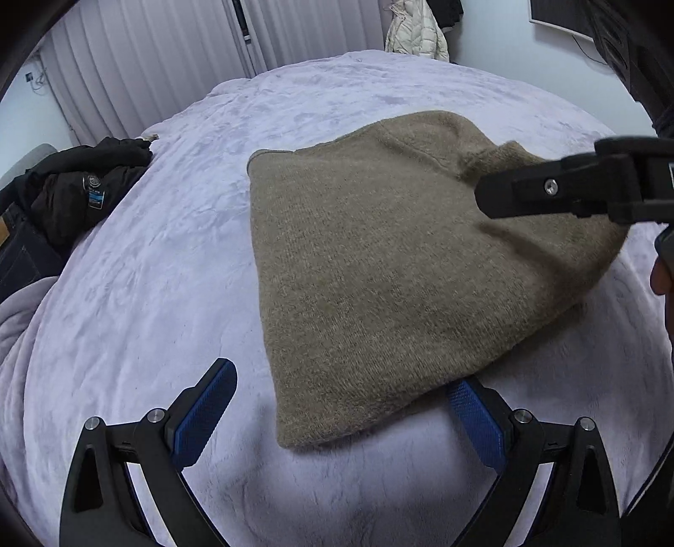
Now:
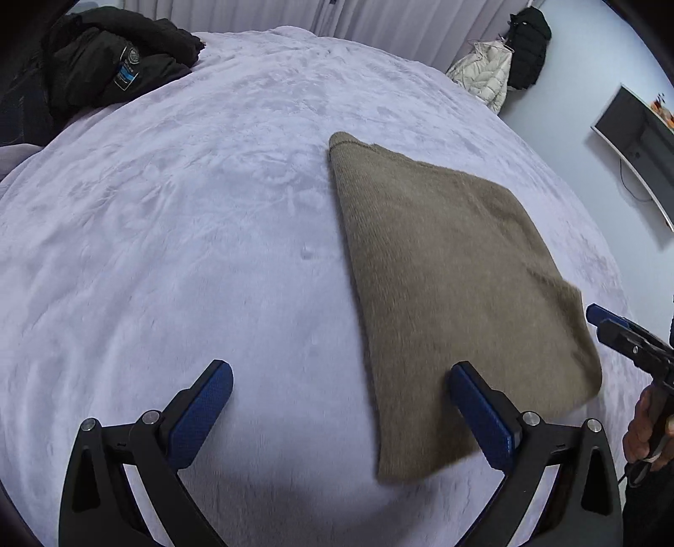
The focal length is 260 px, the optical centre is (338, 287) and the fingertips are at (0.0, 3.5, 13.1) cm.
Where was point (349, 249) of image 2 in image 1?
[255, 252]
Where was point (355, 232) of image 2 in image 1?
[257, 236]
